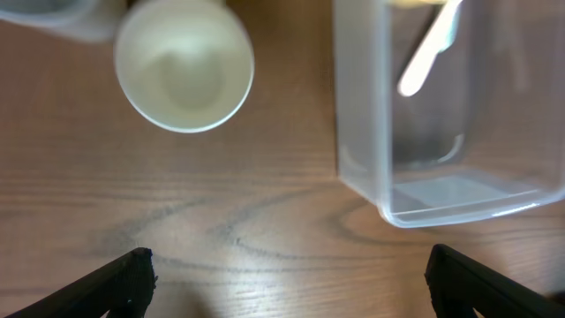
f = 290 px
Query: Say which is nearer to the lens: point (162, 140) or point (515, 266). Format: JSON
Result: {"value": "point (162, 140)"}
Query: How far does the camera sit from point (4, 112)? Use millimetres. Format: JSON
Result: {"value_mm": 212}
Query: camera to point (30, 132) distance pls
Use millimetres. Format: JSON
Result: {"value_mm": 218}
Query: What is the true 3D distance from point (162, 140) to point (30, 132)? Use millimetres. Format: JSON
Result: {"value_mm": 95}
